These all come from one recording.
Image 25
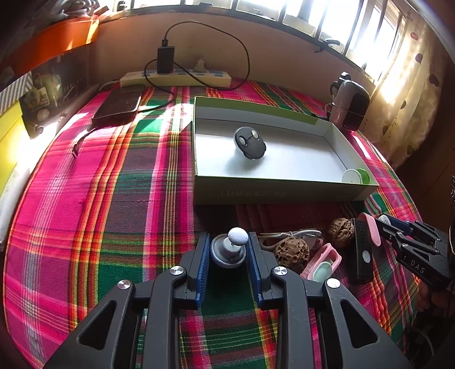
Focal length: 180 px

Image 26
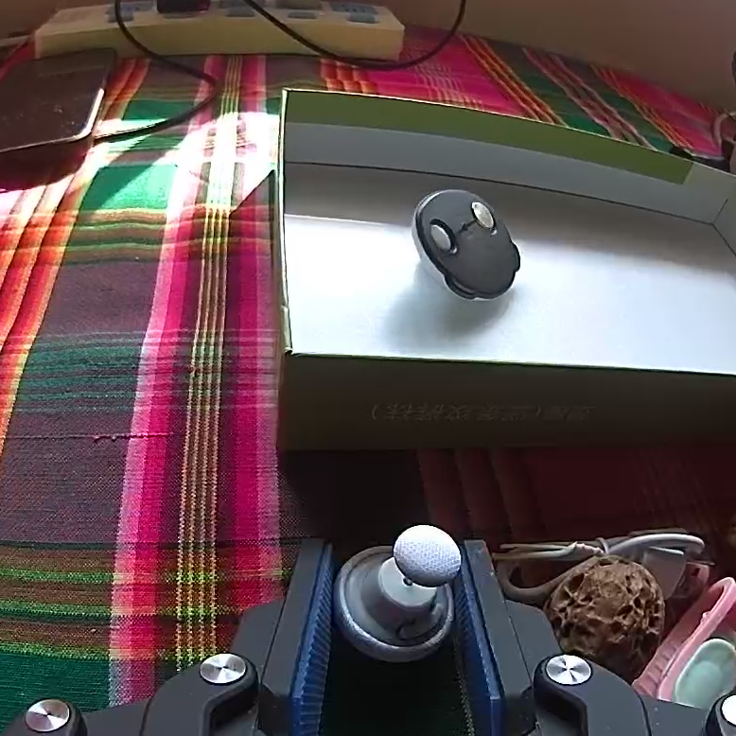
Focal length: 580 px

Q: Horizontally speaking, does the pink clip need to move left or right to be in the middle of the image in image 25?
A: Left
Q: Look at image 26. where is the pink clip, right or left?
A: Right
